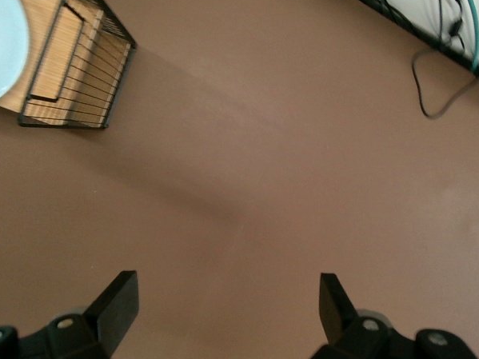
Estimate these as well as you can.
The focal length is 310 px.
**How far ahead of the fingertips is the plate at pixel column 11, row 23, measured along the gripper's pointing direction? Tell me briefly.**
Roughly 8.7in.

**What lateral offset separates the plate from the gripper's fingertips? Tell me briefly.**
10.5in left to line up with the plate.

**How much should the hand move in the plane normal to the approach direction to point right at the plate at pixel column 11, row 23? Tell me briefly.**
Move 10.5in left and 8.0in up.

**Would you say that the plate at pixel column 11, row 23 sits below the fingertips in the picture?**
No.

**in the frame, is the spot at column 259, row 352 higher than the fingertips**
No.

